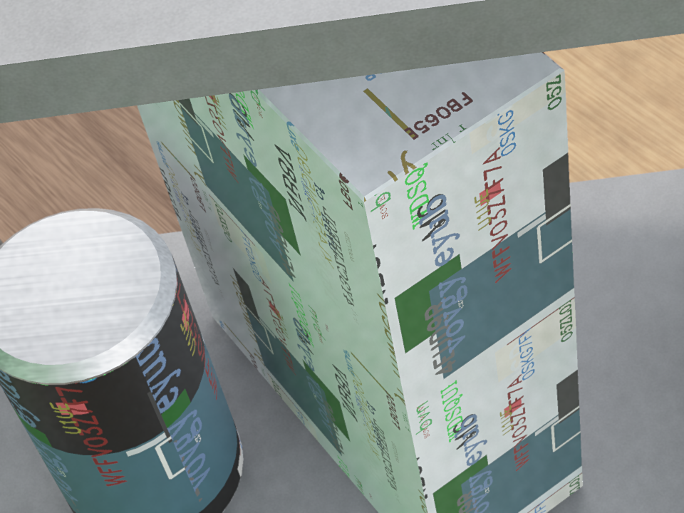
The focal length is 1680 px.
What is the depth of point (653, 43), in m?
2.371
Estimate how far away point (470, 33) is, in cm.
33.3
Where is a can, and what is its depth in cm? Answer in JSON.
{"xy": [113, 368], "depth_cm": 50.6}
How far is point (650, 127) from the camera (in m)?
2.283
